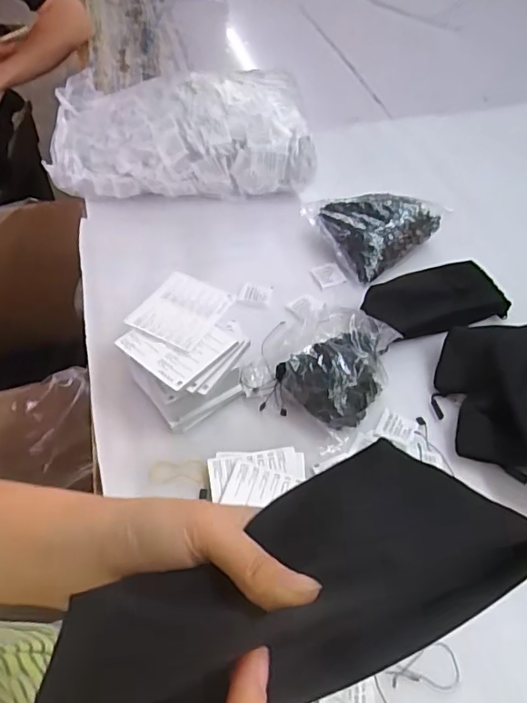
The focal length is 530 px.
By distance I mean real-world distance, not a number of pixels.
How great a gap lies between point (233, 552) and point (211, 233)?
626 millimetres

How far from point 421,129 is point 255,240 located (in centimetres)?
46.7

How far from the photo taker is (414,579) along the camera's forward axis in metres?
0.19

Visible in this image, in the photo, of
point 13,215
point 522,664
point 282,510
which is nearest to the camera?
point 282,510

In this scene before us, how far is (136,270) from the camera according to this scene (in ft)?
2.51

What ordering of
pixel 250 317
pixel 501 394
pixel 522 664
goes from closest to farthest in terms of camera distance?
pixel 522 664 < pixel 501 394 < pixel 250 317

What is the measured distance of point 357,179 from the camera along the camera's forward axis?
1090 mm

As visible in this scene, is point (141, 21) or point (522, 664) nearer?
point (522, 664)

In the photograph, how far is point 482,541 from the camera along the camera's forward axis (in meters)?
0.20

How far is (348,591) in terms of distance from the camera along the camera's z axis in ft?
0.63

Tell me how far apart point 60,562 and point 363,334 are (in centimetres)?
41.1

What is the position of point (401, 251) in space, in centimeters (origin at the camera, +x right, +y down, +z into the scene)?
(19.4, -14.2, 74.3)

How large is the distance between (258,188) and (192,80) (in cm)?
21.4

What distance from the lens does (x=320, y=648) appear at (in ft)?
0.58

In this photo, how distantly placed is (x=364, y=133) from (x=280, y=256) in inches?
16.60

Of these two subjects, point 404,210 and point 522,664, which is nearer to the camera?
point 522,664

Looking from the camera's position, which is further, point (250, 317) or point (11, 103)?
point (11, 103)

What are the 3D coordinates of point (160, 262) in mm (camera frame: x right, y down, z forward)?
(-149, -129, 760)

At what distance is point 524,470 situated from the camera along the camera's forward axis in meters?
0.54

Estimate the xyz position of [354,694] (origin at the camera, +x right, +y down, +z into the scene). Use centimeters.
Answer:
(7.2, 27.0, 41.5)

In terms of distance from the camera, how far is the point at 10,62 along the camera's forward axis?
120.3 centimetres

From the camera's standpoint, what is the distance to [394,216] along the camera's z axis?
738 millimetres

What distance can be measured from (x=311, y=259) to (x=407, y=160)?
44.9 cm
